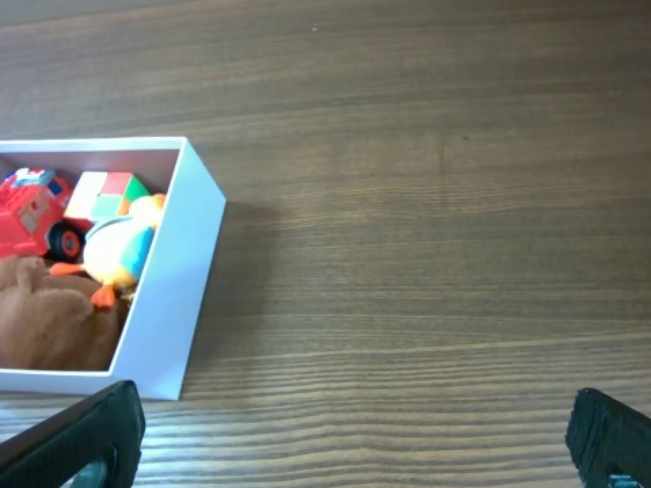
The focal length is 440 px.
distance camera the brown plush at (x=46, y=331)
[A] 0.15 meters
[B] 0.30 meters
B
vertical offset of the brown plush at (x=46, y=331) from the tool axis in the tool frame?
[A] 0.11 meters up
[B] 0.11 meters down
B
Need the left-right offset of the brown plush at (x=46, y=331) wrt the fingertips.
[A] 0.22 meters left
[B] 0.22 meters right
A
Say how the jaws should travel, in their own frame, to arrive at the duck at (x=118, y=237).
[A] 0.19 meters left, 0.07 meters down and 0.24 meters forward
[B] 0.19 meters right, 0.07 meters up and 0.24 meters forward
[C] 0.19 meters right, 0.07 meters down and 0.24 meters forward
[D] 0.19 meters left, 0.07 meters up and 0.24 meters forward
A
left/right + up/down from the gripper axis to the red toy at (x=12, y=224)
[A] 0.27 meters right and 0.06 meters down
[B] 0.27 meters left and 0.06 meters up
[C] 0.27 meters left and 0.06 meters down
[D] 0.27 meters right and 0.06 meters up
C
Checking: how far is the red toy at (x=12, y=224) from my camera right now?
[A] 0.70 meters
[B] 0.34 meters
B
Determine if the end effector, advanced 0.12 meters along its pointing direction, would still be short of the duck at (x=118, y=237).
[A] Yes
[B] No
A
